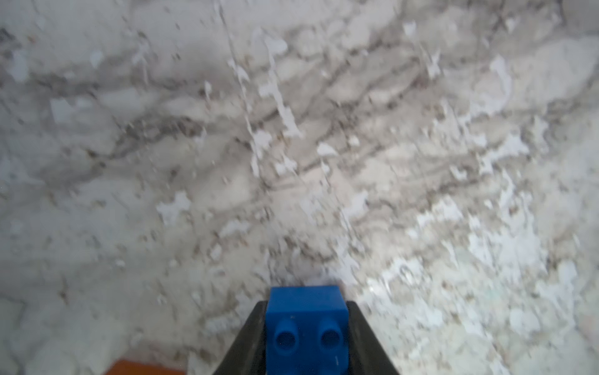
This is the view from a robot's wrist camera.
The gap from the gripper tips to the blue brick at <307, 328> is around 0.7 in.
